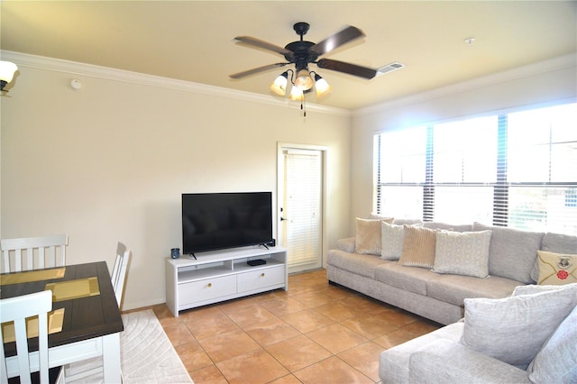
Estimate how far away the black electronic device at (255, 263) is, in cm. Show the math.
Edge pixels: (246, 264), (266, 261)
True size ≈ 27.4 cm
Size in pixels = √((266 − 246)² + (264 − 261)²) = 20 px
Focal length ≈ 310 px
Distance = focal length × true size / size in pixels = 310 × 27.4 / 20 = 424.7 cm
